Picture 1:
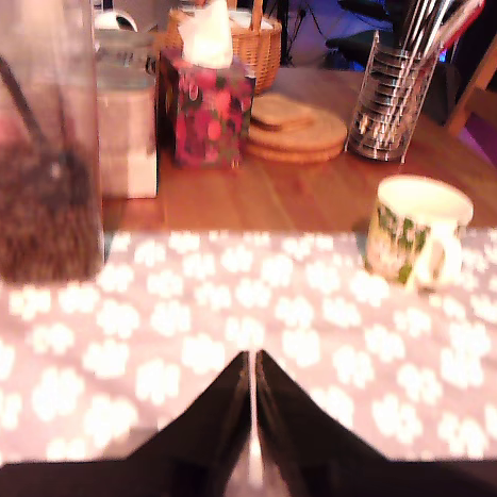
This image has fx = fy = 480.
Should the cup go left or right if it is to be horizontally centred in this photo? Left.
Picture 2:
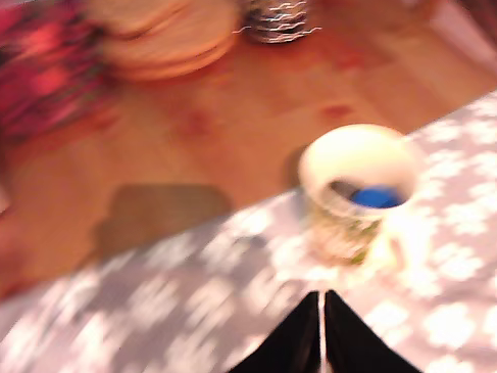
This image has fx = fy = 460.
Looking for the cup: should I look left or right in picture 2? Right.
